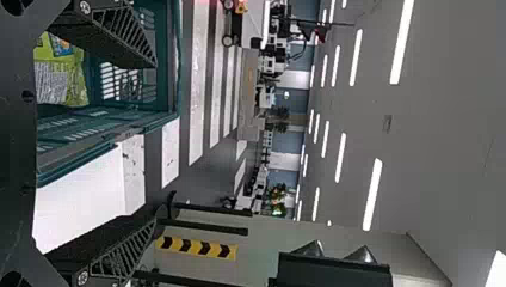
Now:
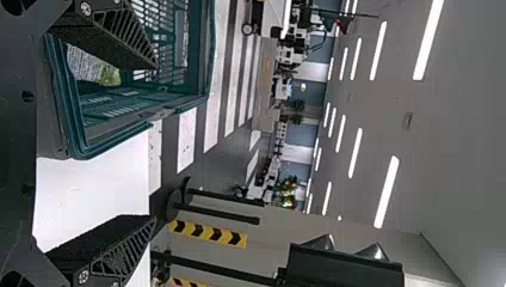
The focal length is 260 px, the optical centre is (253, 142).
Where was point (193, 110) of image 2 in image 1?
[176, 123]
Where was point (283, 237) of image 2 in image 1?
[272, 246]
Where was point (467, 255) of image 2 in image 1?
[451, 251]
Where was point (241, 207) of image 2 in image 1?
[229, 218]
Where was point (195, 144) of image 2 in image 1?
[179, 157]
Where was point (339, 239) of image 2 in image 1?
[328, 245]
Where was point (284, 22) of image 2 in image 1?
[263, 32]
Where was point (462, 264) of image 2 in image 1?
[447, 261]
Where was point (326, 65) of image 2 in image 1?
[307, 72]
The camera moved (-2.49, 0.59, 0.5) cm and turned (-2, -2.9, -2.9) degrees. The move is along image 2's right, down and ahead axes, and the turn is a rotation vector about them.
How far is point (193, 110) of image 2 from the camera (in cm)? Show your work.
Match in image 1: (176, 123)
Lens distortion: small
With the camera's turn undone = (176, 123) rotated by (2, 2.9, 2.9) degrees = (191, 111)
Parallax in x = 191 - 193 = -2 px, too small to triangulate
Depth by eye ~ 275.2 cm
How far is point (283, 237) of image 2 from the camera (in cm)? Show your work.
Match in image 1: (272, 246)
Lens distortion: small
With the camera's turn undone = (272, 246) rotated by (2, 2.9, 2.9) degrees = (280, 237)
Parallax in x = 280 - 283 = -3 px, too small to triangulate
Depth by eye ~ 259.2 cm
